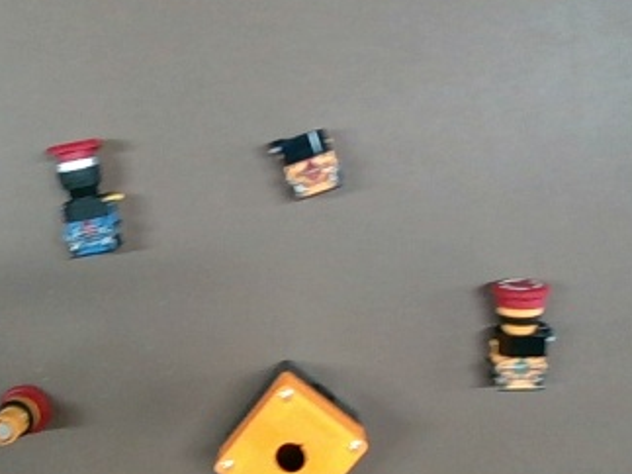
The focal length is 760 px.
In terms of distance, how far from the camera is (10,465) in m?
0.557

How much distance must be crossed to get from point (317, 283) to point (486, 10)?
0.216 metres

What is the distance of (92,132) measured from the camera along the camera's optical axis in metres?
0.529

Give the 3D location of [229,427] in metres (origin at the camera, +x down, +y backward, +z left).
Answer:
(0.143, -0.557, 0.065)

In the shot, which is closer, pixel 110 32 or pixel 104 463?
pixel 110 32

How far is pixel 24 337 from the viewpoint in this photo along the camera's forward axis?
0.545 m

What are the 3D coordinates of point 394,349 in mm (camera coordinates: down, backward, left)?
(82, -553, -56)

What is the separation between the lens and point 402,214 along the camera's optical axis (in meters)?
0.541

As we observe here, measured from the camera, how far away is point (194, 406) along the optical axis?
555mm

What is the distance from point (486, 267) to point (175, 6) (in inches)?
11.07

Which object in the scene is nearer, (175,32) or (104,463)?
(175,32)

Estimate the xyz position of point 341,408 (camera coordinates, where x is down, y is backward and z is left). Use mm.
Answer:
(127, -555, -18)

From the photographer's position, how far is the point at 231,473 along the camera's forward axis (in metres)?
0.498

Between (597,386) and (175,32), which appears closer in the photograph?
(175,32)

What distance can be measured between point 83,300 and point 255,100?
190mm

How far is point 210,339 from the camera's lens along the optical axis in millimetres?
549

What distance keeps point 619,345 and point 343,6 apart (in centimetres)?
31.0

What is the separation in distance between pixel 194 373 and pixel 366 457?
0.472ft

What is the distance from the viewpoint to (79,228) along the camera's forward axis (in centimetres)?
50.8

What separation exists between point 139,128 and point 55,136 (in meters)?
0.060

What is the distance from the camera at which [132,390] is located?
55.2 cm
